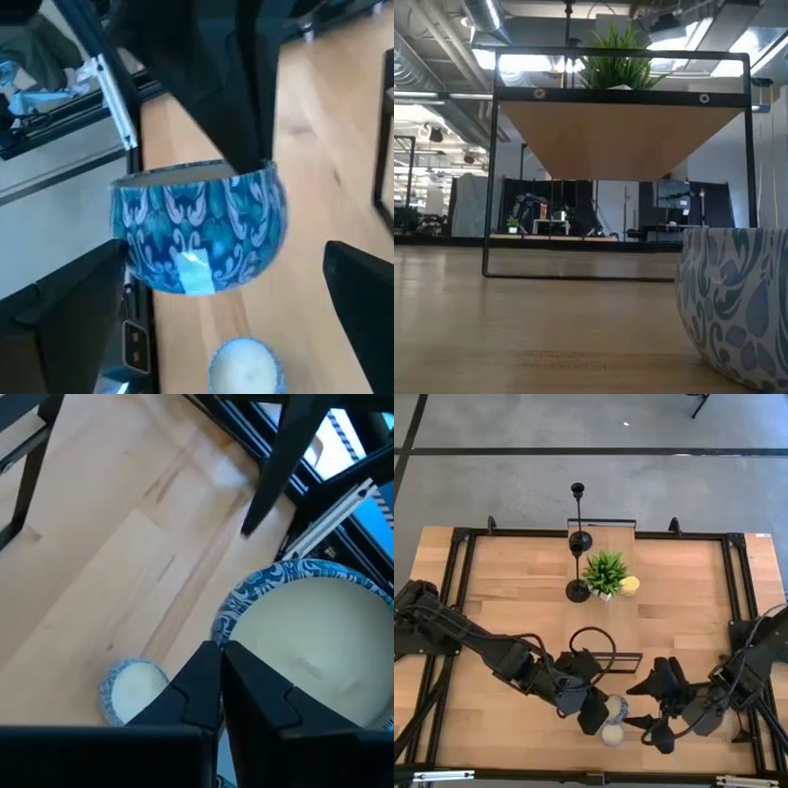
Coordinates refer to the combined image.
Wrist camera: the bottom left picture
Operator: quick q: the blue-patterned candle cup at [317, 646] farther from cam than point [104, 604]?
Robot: No.
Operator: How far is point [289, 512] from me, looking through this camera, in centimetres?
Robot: 54.3 centimetres.
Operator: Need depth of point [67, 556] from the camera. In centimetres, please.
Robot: 32.9 centimetres.
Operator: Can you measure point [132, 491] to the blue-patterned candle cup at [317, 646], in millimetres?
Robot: 317 millimetres.
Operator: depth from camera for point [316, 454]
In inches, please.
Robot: 24.3 inches.
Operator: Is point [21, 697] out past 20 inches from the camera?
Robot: No.
